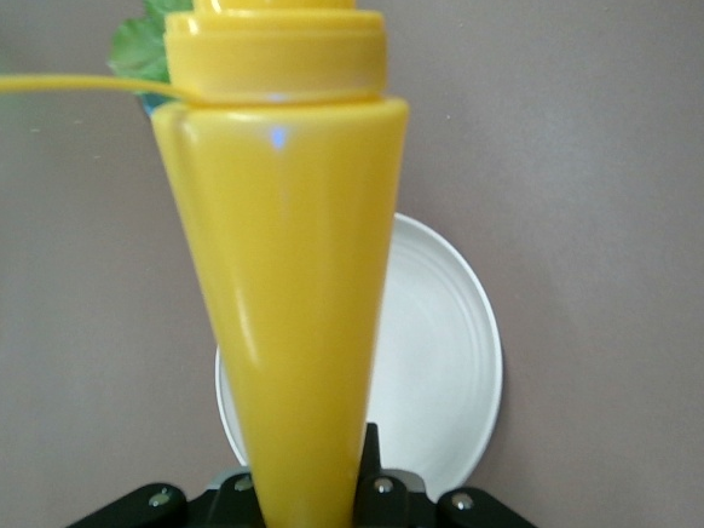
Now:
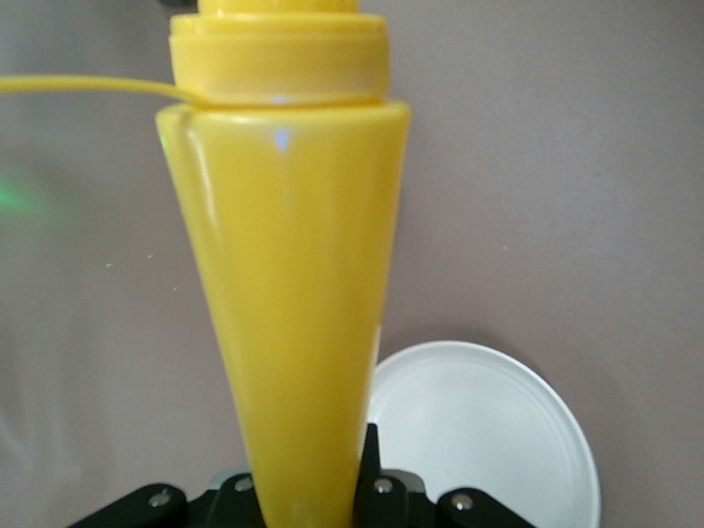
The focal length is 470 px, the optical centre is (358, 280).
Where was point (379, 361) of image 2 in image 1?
hidden
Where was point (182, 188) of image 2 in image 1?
moved
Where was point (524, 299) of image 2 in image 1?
[452, 173]
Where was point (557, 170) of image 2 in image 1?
[514, 35]
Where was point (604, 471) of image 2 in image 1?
[503, 370]
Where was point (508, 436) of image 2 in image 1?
[404, 320]
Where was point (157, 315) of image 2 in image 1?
[85, 181]
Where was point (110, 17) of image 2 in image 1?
out of view
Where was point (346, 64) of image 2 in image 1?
moved
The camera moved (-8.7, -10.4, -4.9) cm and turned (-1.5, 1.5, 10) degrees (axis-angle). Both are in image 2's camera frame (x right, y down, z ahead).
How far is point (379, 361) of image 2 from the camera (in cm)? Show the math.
In image 1: hidden, so can't triangulate
Depth ~ 40.4 cm
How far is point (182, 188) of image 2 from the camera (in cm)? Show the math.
In image 1: it moved, so can't triangulate
Depth ~ 8.8 cm
